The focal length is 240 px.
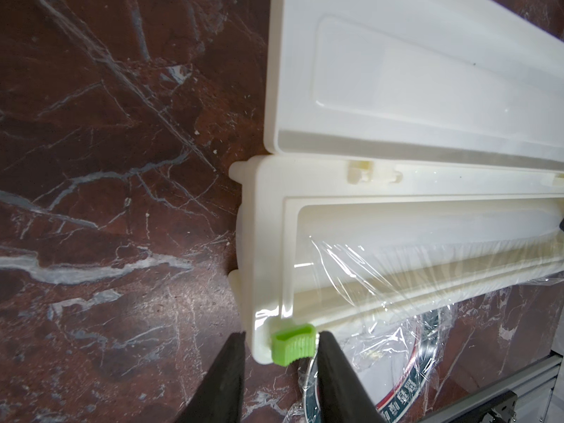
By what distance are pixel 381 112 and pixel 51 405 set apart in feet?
0.83

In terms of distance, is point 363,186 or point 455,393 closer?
point 363,186

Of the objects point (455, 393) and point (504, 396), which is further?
point (504, 396)

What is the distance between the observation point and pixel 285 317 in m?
0.11

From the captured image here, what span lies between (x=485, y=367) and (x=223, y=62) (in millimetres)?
548

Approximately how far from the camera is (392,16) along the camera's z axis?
101mm

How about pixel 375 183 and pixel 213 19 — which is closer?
pixel 375 183

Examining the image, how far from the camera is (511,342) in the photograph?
16.31 inches

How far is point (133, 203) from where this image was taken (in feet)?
0.48

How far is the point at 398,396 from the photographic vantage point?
11.14 inches

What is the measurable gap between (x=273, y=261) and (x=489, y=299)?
414mm

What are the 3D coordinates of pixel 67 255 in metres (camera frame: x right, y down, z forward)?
(-0.124, 0.024, 0.137)

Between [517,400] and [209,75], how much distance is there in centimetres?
73.0

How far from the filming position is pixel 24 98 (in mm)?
118

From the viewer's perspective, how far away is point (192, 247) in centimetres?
16.4

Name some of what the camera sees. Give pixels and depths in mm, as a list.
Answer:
- plate [419,388]: 292 mm

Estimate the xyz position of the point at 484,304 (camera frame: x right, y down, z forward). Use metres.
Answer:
(0.298, 0.129, 0.351)

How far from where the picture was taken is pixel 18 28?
11.3 cm
